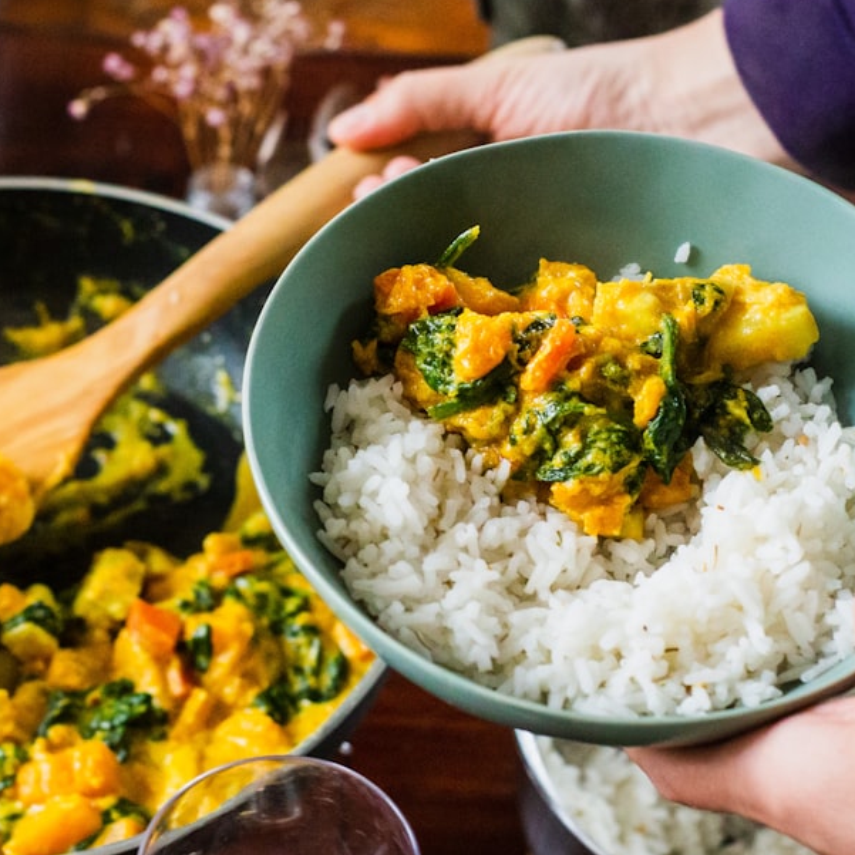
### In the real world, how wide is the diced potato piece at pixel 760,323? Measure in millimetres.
A gripper closing on the diced potato piece at pixel 760,323 needs an opening of about 28 millimetres.

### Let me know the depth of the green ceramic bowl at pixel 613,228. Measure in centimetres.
Measured from the camera, the green ceramic bowl at pixel 613,228 is 69.0 centimetres away.

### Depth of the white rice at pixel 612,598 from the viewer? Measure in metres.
Measured from the camera, the white rice at pixel 612,598 is 0.629 metres away.

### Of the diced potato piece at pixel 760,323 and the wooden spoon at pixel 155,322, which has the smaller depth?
Of the diced potato piece at pixel 760,323 and the wooden spoon at pixel 155,322, the lower depth value goes to the diced potato piece.

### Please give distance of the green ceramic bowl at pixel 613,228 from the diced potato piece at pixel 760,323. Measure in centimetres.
The distance separating the green ceramic bowl at pixel 613,228 and the diced potato piece at pixel 760,323 is roughly 5.9 centimetres.

